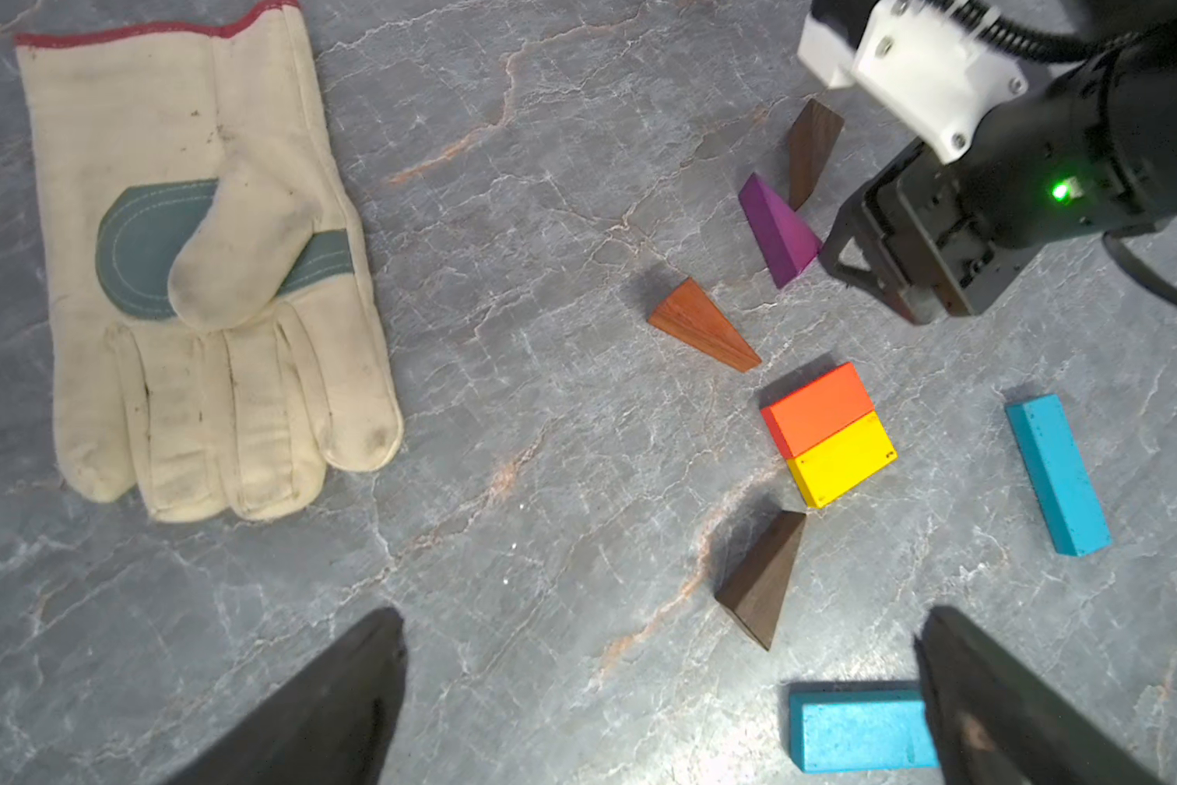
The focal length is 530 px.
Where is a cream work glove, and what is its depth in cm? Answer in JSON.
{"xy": [223, 374], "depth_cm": 24.5}
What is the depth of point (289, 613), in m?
0.242
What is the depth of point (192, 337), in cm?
24.9
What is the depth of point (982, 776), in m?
0.080
